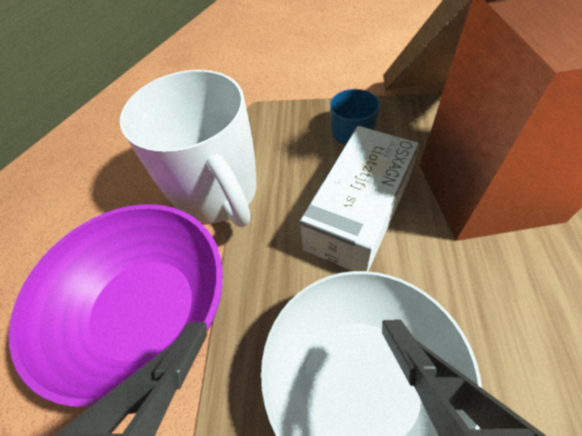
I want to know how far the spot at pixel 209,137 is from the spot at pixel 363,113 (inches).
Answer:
Approximately 5.1 in
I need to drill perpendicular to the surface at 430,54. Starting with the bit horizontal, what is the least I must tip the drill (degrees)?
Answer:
Approximately 37°
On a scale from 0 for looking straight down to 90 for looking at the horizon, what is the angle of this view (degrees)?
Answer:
Approximately 35°
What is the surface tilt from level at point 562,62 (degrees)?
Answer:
Approximately 0°
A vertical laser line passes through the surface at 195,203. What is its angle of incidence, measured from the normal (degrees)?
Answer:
Approximately 85°
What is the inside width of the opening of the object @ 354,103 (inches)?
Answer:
Approximately 1.4 in
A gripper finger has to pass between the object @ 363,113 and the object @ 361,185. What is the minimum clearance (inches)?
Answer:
Approximately 0.6 in
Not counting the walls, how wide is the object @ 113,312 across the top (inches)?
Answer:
Approximately 4.3 in
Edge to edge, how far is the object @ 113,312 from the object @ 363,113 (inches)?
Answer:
Approximately 5.2 in
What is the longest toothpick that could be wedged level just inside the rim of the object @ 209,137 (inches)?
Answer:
Approximately 2.8 in
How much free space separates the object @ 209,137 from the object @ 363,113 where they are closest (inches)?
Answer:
Approximately 2.7 in
